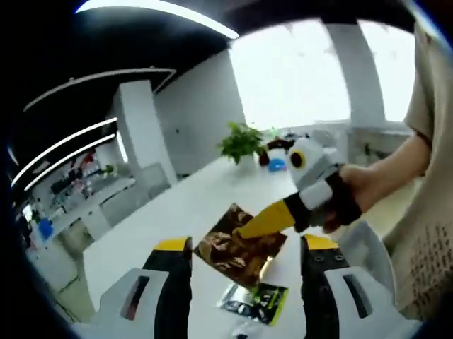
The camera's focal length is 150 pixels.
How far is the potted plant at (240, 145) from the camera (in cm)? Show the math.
True span ≈ 27.2 cm
Edges: (233, 159), (250, 127)
Span in the image = sqrt((250 - 233)^2 + (159 - 127)^2) = 36 px
Depth = focal length * true span / span in the image = 150 * 27.2 / 36 = 113.3 cm
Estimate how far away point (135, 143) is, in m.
2.080
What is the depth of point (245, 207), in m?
0.705
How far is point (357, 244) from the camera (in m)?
0.272
